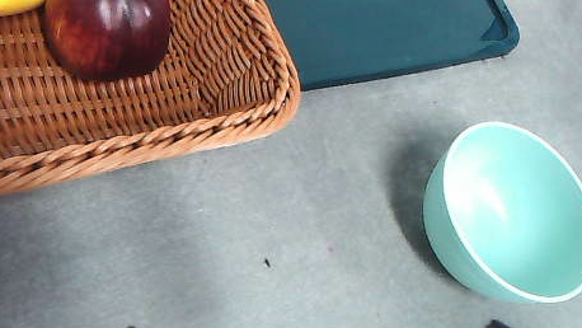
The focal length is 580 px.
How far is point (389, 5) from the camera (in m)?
0.46
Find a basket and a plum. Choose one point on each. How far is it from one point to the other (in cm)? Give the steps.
Basket: pixel (244, 87), depth: about 32.6 cm
Plum: pixel (106, 17), depth: about 27.6 cm
Gap across the image: about 6.4 cm
Depth gap = 32.6 - 27.6 = 5.0 cm
Straight-line distance = sqrt(gap across the image^2 + depth gap^2) = sqrt(6.4^2 + 5.0^2) = 8.1 cm
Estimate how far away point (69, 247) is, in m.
0.29
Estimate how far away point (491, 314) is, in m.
0.39
